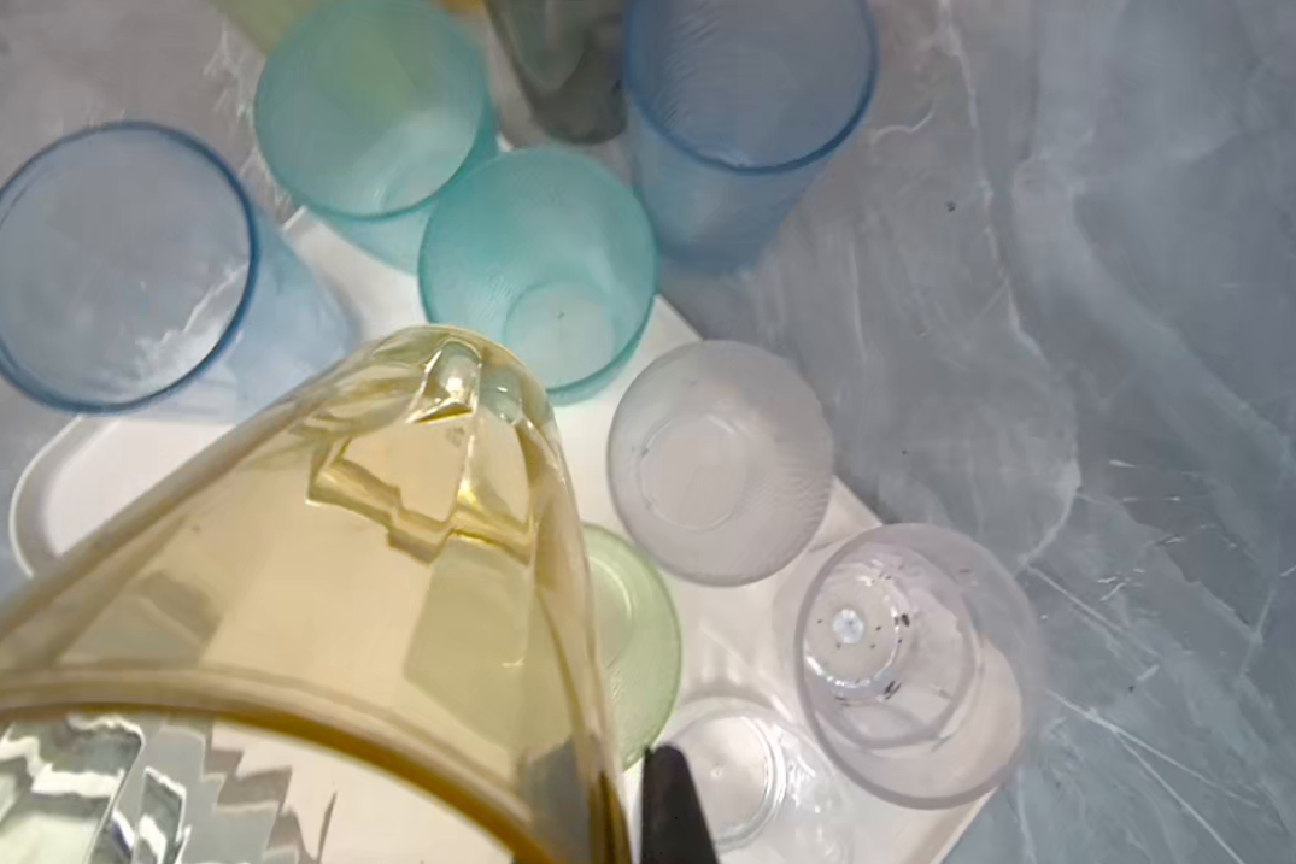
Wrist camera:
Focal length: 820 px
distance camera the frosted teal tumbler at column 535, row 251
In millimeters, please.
270 mm.
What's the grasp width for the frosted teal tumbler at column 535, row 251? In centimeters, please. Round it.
8 cm.
